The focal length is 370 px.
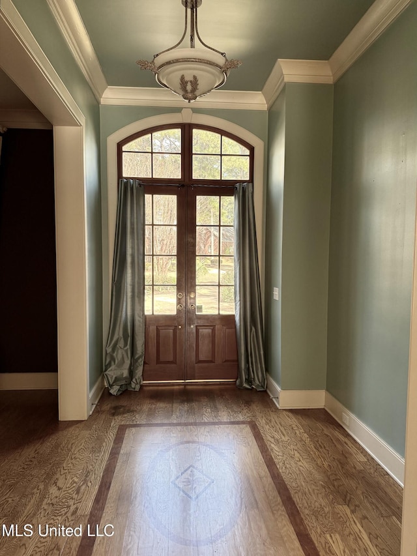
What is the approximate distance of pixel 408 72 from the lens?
235 centimetres

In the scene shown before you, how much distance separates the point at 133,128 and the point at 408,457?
3.96 meters

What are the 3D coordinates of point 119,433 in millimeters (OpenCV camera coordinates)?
(-753, 1319, 3111)

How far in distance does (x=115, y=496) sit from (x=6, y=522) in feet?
1.98

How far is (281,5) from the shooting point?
267cm

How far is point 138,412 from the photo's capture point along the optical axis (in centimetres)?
357

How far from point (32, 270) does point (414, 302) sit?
394cm

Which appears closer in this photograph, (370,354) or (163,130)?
(370,354)

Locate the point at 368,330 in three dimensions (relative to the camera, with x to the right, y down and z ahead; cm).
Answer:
(124, 41, 284)

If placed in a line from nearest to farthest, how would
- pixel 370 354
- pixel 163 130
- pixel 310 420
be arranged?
pixel 370 354
pixel 310 420
pixel 163 130

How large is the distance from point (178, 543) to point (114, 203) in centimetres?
331

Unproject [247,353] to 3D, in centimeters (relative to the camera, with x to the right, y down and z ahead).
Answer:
(46, 87, 425)

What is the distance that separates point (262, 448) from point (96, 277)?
7.70ft

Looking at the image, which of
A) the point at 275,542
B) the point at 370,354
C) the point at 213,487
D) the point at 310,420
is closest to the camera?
the point at 275,542

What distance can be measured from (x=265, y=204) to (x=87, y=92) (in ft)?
7.14

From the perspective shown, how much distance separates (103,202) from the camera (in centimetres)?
417

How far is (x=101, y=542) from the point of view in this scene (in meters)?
1.92

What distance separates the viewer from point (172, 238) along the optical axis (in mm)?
4312

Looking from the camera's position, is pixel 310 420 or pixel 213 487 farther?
pixel 310 420

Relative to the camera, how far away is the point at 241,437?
3.07 meters

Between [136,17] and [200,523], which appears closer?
[200,523]

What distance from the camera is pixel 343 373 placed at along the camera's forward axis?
3264mm

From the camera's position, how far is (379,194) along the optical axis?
2701 millimetres
